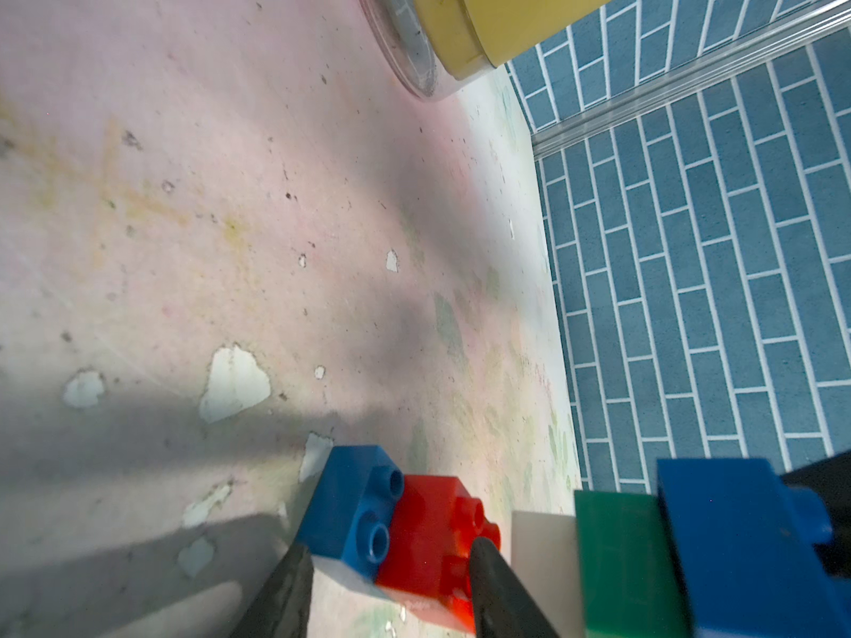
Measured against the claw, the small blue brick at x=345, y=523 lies left.
